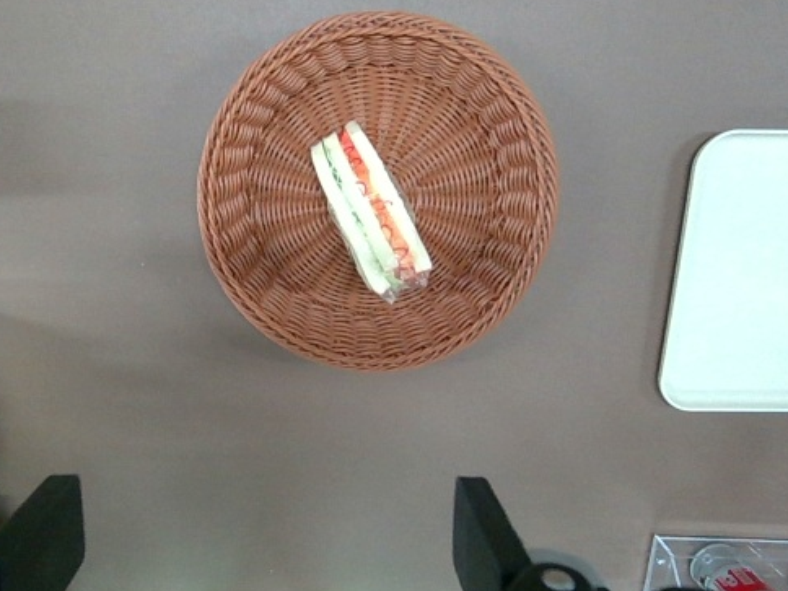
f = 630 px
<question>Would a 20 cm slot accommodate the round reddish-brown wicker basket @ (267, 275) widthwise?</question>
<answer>Nope</answer>
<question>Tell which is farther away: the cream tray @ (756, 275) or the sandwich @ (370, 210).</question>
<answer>The cream tray, I'd say.</answer>
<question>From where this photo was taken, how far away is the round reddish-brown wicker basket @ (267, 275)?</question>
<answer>Estimated at 56.7 cm.</answer>
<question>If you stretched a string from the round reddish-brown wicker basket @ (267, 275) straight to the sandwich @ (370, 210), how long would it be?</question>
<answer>They're about 13.2 cm apart.</answer>
